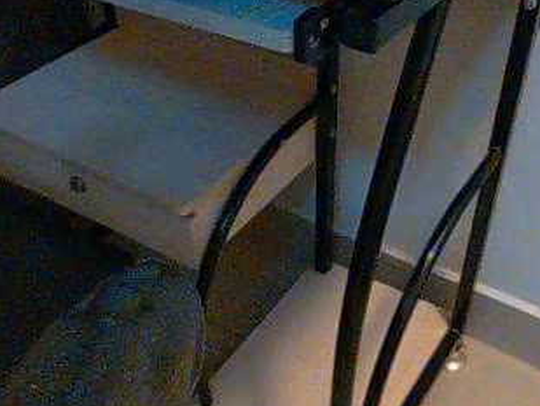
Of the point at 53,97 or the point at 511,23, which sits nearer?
the point at 511,23

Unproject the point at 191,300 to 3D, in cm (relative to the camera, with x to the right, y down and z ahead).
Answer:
(-1.0, 1.3, 9.8)

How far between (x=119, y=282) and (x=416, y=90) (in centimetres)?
42.2

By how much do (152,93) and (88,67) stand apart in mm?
122

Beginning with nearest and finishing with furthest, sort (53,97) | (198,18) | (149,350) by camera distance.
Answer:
(149,350), (198,18), (53,97)

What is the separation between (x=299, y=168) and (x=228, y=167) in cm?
14.8

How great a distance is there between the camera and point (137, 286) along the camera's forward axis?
8.9 centimetres

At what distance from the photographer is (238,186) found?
32.08 inches

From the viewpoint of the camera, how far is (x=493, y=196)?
2.772 ft

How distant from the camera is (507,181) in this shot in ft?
2.794

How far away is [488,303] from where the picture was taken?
3.133ft

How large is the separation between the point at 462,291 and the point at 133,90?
51.1cm

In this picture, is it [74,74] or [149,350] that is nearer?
[149,350]

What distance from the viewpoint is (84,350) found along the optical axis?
7.3 centimetres

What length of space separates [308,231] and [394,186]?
0.617 m

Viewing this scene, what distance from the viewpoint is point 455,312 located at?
0.983 meters

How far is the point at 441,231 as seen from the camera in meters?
0.737

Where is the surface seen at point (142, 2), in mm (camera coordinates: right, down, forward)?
(-72, -115, 427)

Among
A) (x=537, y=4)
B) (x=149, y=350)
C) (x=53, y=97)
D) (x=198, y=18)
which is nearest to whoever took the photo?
(x=149, y=350)

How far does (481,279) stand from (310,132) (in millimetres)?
321

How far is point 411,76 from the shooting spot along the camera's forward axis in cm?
47.7

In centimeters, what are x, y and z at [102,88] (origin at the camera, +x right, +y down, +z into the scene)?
(-21.0, -14.5, 94.3)
